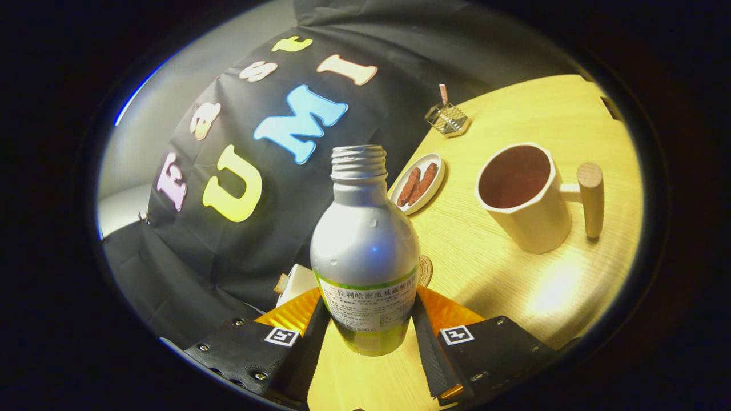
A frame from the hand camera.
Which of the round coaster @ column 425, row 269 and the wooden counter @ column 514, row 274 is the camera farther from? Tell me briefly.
The farther one is the round coaster.
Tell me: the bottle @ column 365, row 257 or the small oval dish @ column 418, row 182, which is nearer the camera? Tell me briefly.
the bottle
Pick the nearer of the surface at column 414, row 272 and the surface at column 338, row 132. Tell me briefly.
It's the surface at column 414, row 272.
